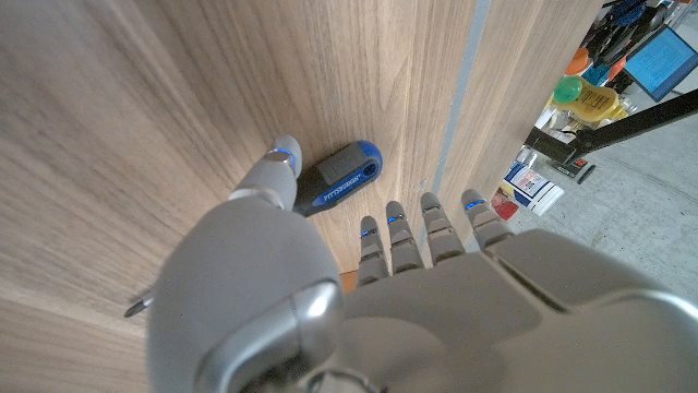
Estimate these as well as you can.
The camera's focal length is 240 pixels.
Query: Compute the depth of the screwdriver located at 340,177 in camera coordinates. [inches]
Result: 7.1
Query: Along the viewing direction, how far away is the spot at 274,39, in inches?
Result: 5.0
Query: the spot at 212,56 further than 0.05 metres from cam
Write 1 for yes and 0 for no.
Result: 1
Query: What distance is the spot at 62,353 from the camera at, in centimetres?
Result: 16.9
